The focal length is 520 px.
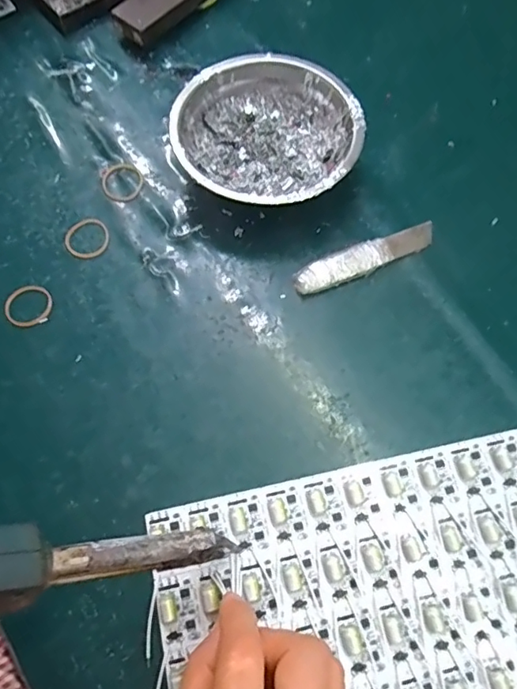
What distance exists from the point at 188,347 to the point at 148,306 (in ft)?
0.131

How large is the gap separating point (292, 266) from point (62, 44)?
274 millimetres

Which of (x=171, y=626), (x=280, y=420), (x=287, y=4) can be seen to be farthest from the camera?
(x=287, y=4)

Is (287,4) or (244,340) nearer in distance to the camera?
(244,340)

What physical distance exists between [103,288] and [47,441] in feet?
0.342

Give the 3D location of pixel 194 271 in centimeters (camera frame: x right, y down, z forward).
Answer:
(-4.4, -4.9, 35.1)

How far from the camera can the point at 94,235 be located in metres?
0.361

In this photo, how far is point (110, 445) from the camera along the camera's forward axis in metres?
0.307

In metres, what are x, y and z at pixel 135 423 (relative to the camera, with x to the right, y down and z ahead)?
(-0.074, 0.048, 0.312)

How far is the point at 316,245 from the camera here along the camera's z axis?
35.9cm

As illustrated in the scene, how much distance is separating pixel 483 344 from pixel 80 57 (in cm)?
38.0

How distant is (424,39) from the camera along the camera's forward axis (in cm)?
43.3

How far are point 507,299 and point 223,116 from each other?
239 mm

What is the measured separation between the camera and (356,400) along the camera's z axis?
320 millimetres

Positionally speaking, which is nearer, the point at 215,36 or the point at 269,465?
the point at 269,465

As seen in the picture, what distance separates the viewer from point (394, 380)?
0.324 m

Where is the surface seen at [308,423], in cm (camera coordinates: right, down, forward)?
(3.0, 4.8, 31.3)

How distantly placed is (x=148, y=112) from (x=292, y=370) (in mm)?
233

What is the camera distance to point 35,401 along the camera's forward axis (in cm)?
31.9

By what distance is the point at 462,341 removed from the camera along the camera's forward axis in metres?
0.334

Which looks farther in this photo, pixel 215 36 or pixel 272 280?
pixel 215 36

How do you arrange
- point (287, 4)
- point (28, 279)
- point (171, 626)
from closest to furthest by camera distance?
point (171, 626) < point (28, 279) < point (287, 4)

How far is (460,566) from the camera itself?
0.285 metres
